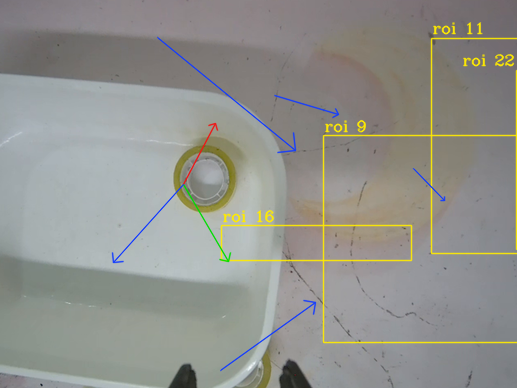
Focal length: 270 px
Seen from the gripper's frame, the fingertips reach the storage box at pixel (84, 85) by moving 8.8 cm left, 8.3 cm up and 11.0 cm forward.
